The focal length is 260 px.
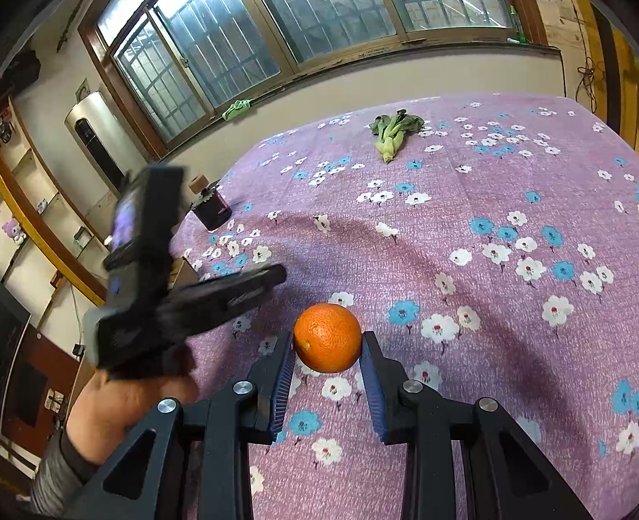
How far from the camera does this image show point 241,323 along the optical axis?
0.785 feet

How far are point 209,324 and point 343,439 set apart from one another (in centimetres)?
10.7

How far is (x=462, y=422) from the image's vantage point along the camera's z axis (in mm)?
57

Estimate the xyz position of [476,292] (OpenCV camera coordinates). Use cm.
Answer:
(10.1, 2.0, 14.4)

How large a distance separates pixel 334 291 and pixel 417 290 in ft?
0.230

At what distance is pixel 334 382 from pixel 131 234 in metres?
0.157

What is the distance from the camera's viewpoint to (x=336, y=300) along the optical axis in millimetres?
210

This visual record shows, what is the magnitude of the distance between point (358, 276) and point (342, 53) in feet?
4.365

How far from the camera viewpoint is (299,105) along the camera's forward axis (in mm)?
1179

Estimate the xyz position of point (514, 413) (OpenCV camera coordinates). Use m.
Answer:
(0.112, 0.087, 0.097)

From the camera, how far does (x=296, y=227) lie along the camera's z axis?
0.303 metres

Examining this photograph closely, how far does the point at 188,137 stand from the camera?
1.521m

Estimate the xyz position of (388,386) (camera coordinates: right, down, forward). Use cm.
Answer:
(2.3, 4.1, 7.6)

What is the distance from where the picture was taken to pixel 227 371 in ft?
0.677

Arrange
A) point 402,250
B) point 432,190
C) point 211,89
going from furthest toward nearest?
point 211,89, point 432,190, point 402,250

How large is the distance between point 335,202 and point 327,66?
1124mm

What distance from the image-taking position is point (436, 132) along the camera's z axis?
352mm

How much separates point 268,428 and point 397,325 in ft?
0.441

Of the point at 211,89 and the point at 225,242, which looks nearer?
the point at 225,242

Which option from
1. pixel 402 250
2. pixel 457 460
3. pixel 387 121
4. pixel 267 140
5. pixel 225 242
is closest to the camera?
pixel 457 460

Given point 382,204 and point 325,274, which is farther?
point 382,204

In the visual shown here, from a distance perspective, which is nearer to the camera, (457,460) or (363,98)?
(457,460)

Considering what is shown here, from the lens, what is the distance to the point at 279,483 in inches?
4.83
